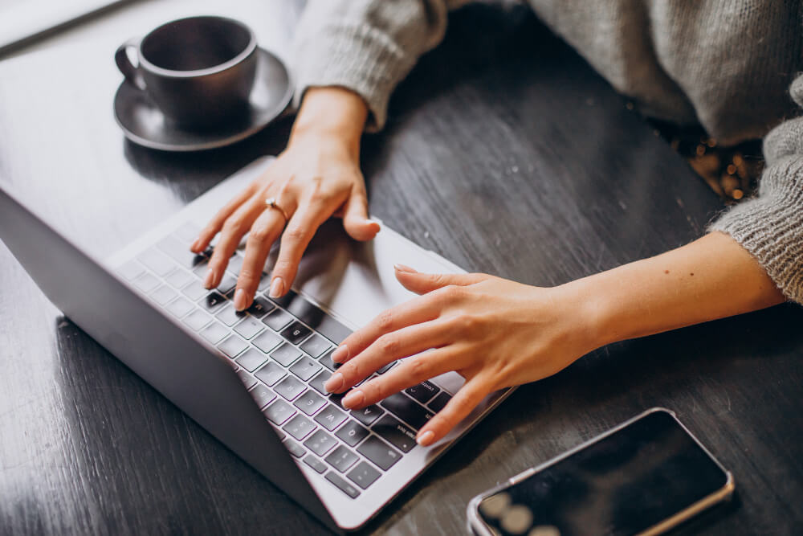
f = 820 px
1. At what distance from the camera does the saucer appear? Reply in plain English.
Close to 69.9 cm.
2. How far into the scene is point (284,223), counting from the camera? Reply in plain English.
I'd estimate 64.4 cm.
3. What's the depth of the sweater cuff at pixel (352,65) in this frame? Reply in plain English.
About 73.1 cm.
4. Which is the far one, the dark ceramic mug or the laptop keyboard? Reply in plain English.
My answer is the dark ceramic mug.
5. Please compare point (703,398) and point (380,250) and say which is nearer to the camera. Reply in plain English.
Should be point (703,398).
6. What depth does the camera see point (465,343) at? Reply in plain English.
I'd say 55.1 cm.
